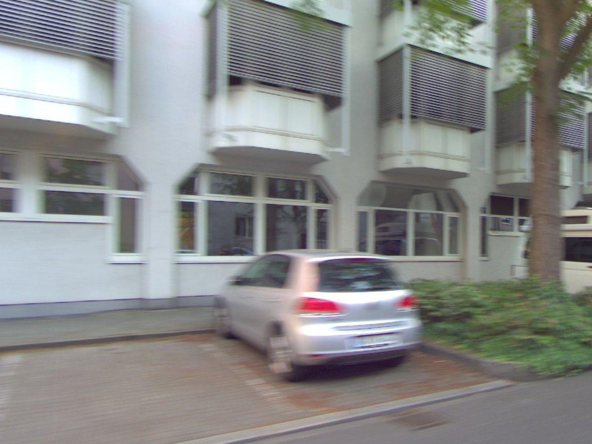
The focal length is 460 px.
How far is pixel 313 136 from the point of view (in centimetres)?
1047

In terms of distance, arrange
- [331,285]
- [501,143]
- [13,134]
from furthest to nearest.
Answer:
[501,143] > [13,134] > [331,285]

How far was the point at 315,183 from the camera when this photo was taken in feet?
45.5

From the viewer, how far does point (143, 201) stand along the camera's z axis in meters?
10.2

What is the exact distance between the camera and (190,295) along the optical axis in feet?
34.7

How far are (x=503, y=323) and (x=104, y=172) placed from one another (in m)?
8.11

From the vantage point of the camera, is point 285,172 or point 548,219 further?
point 285,172

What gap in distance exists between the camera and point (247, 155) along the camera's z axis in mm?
10983

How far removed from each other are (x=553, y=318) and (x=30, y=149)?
9.57 m

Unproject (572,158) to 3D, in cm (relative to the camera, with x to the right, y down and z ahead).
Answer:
(1035, -231, 1663)

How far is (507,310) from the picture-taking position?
6.22m

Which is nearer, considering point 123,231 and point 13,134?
point 13,134

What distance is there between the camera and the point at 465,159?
492 inches

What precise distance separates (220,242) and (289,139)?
11.0 metres

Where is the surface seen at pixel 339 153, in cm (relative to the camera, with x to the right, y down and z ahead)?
(117, -170, 1211)

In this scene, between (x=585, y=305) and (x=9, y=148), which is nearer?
(x=585, y=305)

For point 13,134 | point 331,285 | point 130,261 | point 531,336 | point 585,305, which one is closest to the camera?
point 331,285

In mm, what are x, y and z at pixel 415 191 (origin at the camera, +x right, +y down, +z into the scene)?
(4096, -999, 15602)

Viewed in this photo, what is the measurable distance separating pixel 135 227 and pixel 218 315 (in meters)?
3.29

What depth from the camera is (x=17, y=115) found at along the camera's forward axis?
26.9ft

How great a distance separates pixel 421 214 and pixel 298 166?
5902mm

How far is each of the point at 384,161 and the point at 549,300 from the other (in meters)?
6.40

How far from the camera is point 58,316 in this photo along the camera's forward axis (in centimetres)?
885
